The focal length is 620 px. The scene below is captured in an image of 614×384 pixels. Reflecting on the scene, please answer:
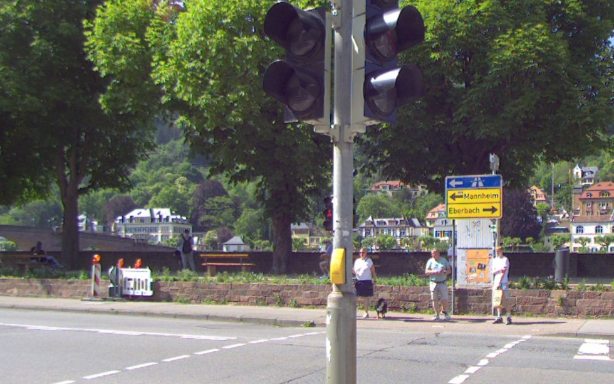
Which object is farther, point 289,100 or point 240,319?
point 240,319

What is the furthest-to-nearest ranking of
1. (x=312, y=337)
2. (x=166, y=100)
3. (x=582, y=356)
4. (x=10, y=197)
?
(x=10, y=197) → (x=166, y=100) → (x=312, y=337) → (x=582, y=356)

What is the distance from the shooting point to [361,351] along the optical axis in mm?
9064

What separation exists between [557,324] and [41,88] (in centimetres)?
2189

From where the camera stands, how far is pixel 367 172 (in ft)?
71.6

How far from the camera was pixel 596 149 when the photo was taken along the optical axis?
17.3 metres

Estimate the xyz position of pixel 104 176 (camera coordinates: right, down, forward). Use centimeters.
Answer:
(-971, -69, 3146)

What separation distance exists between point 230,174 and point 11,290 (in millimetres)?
8853

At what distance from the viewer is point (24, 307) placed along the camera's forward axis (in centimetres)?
1820

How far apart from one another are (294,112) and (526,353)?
6741mm

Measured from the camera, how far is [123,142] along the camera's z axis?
102 ft

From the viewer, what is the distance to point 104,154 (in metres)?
33.4

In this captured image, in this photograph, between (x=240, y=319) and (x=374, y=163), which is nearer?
(x=240, y=319)

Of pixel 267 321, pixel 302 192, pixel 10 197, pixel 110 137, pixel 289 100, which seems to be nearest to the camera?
pixel 289 100

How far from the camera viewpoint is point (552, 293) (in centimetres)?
1494

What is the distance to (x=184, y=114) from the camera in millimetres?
21258

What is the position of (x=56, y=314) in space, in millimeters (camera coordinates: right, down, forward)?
(-6095, 2901, 15766)

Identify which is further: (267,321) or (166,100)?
(166,100)

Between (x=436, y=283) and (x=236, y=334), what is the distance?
5.89 m

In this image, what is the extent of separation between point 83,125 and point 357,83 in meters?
29.0

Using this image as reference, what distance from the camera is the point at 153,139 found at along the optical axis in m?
33.6

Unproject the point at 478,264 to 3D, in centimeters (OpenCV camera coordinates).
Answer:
(463, 186, 1617)

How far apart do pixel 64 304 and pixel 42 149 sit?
17.5 metres
